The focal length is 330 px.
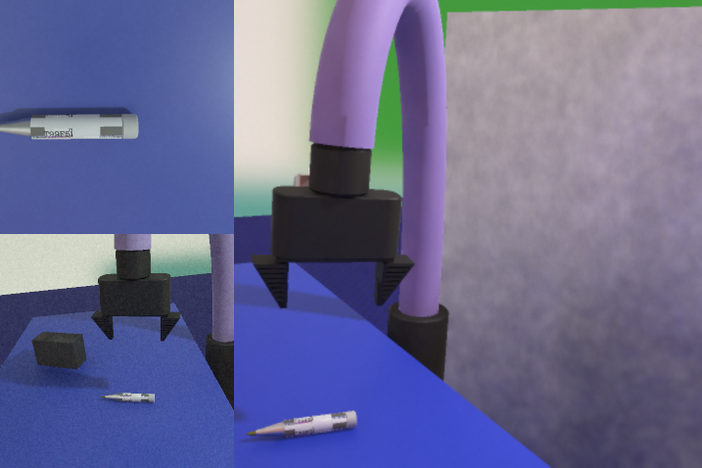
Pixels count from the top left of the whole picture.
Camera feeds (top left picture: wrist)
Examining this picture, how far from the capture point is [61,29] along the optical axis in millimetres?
215

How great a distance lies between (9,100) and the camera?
22.9cm

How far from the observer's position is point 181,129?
0.812ft

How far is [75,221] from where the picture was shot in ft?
0.883

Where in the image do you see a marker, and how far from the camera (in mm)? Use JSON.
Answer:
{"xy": [72, 126], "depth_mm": 223}
